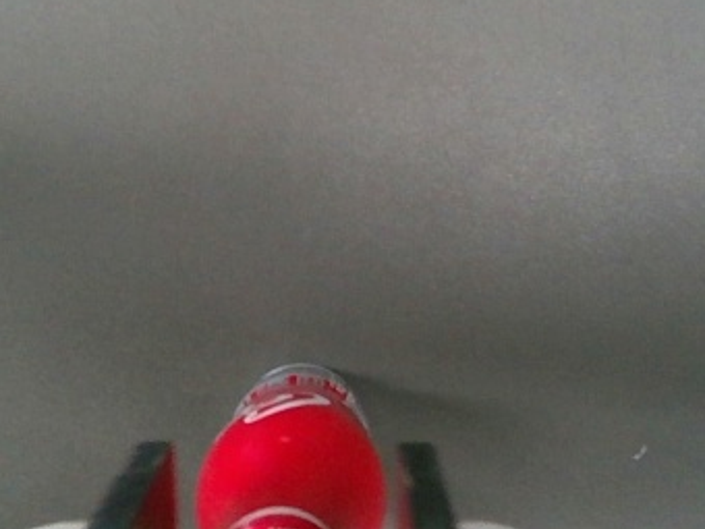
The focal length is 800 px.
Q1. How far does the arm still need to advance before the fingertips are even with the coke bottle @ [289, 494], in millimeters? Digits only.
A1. 17

